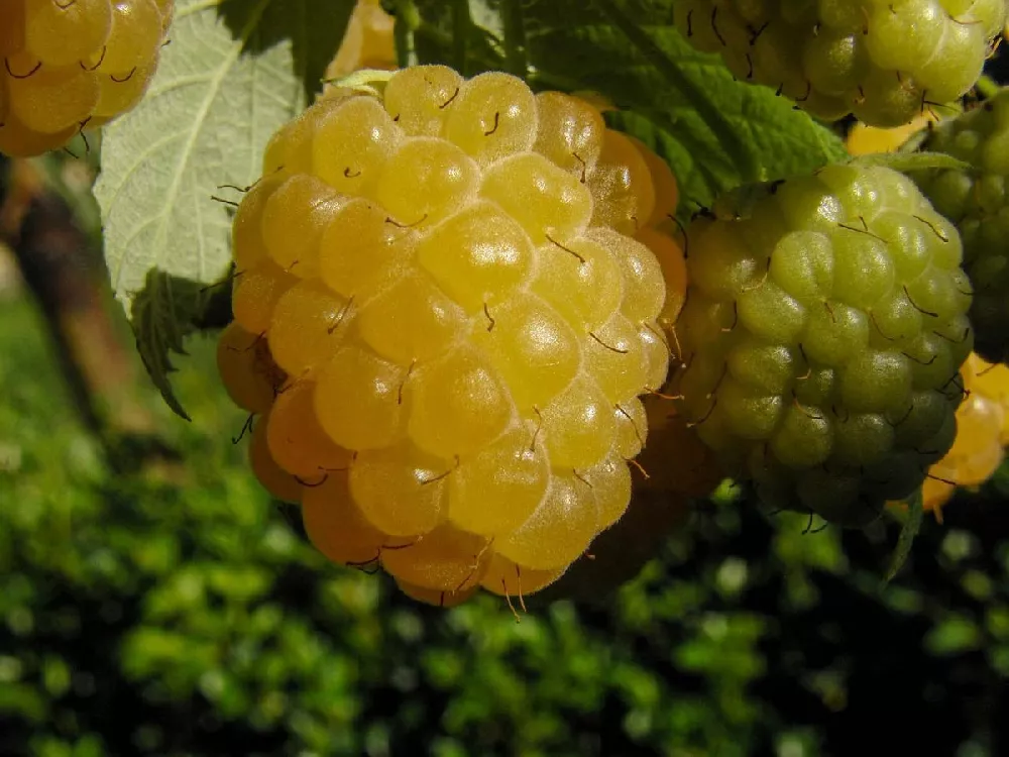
What's the as-the-crow-flies distance from the small green leaf located at [906, 536] to the unripe green raspberry located at [825, 339] in inches? -> The distance is about 0.4 inches.
Give the depth of the small green leaf located at [906, 536] relative to the camera. I need it in inches. -> 3.2 inches or so.
Depth estimate for the unripe green raspberry located at [825, 339], please. I need it in inches. -> The unripe green raspberry located at [825, 339] sits about 3.0 inches away.
the spot at [296, 277] further than 2 inches from cam
Answer yes or no. -> Yes.
How far away from the viewer does the spot at [600, 163] sit in inches? -> Somewhere near 2.9 inches.
For this image, is the spot at [663, 113] less than 7 inches away from the camera? Answer yes or no. -> Yes.
How far does the camera sit from the spot at [461, 407] in inches? -> Depth: 2.7 inches.
